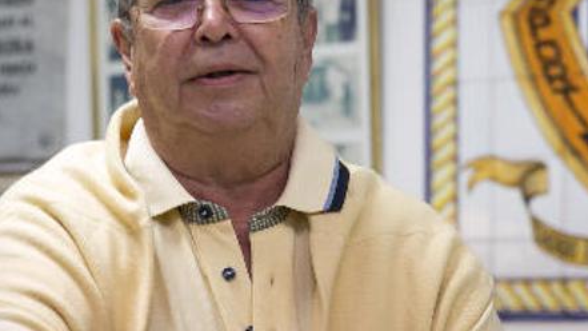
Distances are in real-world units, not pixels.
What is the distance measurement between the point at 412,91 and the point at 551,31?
0.29m

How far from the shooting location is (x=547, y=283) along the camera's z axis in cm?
221

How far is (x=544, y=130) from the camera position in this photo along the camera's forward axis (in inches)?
87.6

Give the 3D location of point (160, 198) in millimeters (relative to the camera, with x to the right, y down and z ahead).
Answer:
(-172, 42, 1492)

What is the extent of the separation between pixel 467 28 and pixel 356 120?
283 millimetres

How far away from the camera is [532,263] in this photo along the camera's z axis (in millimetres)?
2220

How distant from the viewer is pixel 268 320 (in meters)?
1.46

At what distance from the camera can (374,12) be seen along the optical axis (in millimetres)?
2331

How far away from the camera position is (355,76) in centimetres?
235

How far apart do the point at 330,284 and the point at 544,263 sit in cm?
83

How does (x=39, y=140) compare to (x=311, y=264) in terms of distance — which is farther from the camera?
(x=39, y=140)

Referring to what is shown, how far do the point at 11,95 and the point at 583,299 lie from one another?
4.37 ft

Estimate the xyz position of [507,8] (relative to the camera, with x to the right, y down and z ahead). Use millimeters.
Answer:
(410, -301, 2255)

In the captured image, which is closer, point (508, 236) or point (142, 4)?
point (142, 4)

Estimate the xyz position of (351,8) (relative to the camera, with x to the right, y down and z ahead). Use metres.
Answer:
(0.12, -0.32, 2.35)

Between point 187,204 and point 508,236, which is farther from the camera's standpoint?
point 508,236

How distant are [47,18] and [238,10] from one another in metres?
1.24

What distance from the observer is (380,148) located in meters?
2.34

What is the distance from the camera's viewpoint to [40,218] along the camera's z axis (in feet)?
4.75

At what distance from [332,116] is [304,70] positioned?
2.54 ft

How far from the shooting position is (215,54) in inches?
57.4
